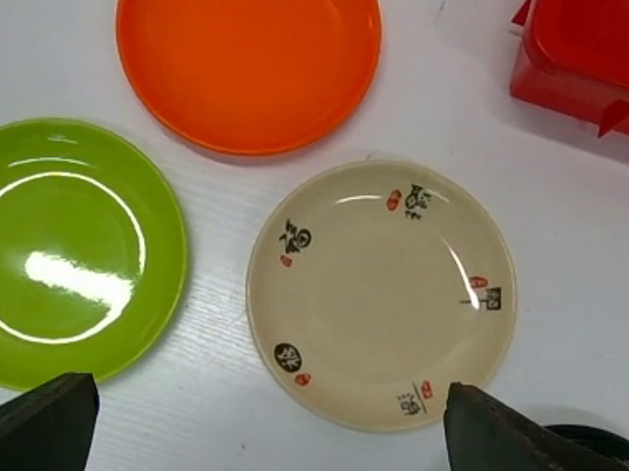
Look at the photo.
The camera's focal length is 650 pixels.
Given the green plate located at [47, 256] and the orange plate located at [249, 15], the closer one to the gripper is the green plate.
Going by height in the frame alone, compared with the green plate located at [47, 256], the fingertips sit lower.
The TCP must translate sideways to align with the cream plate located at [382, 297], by 0.06 m to the right.
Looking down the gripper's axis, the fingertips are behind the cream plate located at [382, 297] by 0.16 m.
